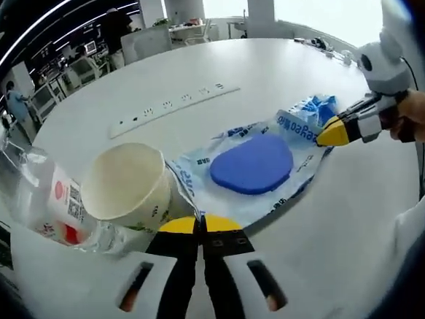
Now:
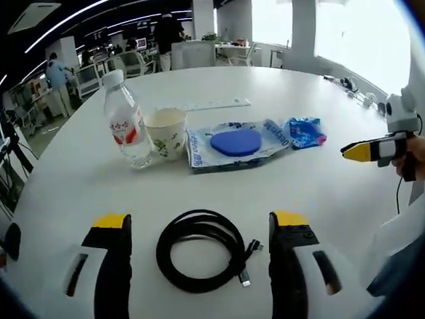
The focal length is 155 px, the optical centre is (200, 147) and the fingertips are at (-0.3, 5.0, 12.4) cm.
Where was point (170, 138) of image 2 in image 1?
[148, 217]
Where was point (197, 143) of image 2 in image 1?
[193, 185]
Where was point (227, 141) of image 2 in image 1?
[241, 168]
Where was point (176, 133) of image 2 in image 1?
[156, 205]
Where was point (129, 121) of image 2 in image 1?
[48, 221]
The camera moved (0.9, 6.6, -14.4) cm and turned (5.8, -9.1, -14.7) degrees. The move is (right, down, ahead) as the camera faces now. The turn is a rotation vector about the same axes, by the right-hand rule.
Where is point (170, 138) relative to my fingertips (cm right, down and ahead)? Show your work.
In image 1: (148, 217)
Lens distortion: large, but it mostly cancels out here
With the camera's turn undone = (148, 217) rotated by (-5.8, 9.1, 14.7) degrees = (154, 220)
Parallax in y = 220 - 138 = 82 px
Pixels from centre = 220 - 147 = 73 px
Depth = (focal length * move down - pixels from centre * move ahead) / parallax = (155 * 6.6 - 73 * (-14.4)) / 82 = (1023 - (-1051.2)) / 82 = 2074.2 / 82 = 25.3 cm
Right of the camera = (x - centre x) * depth / focal length = (170 - 200) * 25.3 / 155 = -4.9 cm
Down from the camera = (y - centre y) * depth / focal length = (138 - 147) * 25.3 / 155 = -1.5 cm
Offset = (right, down, depth) - fingertips = (-4.9, -1.5, 25.3) - (-0.3, 5.0, 12.4) = (-4.6, -6.5, 12.9) cm
Between the fingers? no
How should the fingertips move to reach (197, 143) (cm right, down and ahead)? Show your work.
In image 1: (193, 185)
Lens distortion: small
With the camera's turn undone = (193, 185) rotated by (-5.8, 9.1, 14.7) degrees = (206, 202)
Parallax in y = 202 - 143 = 59 px
Pixels from centre = 202 - 147 = 55 px
Depth = (focal length * move down - pixels from centre * move ahead) / parallax = (155 * 6.6 - 55 * (-14.4)) / 59 = (1023 - (-792)) / 59 = 1815 / 59 = 30.8 cm
Right of the camera = (x - centre x) * depth / focal length = (197 - 200) * 30.8 / 155 = -0.6 cm
Down from the camera = (y - centre y) * depth / focal length = (143 - 147) * 30.8 / 155 = -0.8 cm
Offset = (right, down, depth) - fingertips = (-0.6, -0.8, 30.8) - (-0.3, 5.0, 12.4) = (-0.3, -5.8, 18.4) cm
Between the fingers? no
